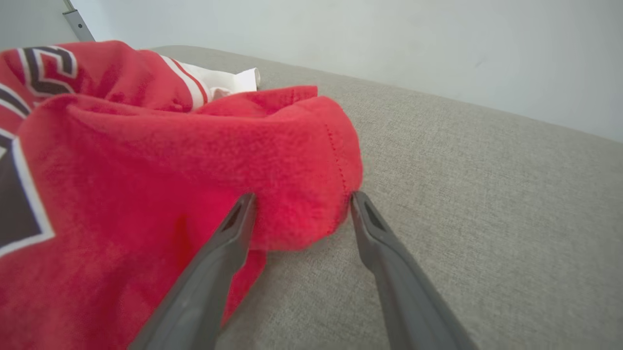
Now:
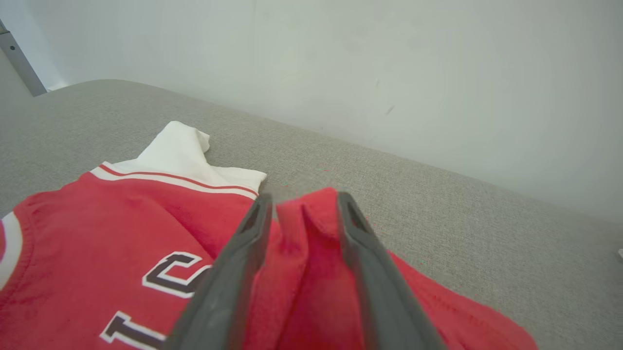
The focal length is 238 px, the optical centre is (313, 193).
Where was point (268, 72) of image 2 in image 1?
[338, 18]
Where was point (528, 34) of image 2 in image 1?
out of view
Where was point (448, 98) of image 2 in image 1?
[570, 33]
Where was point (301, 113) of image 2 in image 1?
[373, 66]
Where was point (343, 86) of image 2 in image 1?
[430, 26]
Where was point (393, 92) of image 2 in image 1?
[495, 28]
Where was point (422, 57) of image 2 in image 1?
out of view
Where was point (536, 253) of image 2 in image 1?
out of view
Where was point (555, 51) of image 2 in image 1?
out of view
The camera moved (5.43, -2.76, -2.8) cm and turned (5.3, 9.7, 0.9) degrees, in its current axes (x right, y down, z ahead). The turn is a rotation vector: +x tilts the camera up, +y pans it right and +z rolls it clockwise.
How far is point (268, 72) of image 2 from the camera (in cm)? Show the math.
Match in image 1: (338, 18)
Lens distortion: small
Without the rotation = (338, 18) rotated by (-5.3, -9.7, -0.9) degrees = (295, 50)
Parallax in x = 295 - 268 = 27 px
Pixels from centre = 295 - 313 = -18 px
Depth = (focal length · move right - pixels from centre · move ahead) / parallax = (238 · 5.43 - (-18) · (-2.8)) / 27 = (1292.34 - 50.4) / 27 = 1241.94 / 27 = 46.0 cm
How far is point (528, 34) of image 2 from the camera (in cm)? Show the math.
Match in image 1: out of view, so can't triangulate
Estimated depth ≈ 28.7 cm
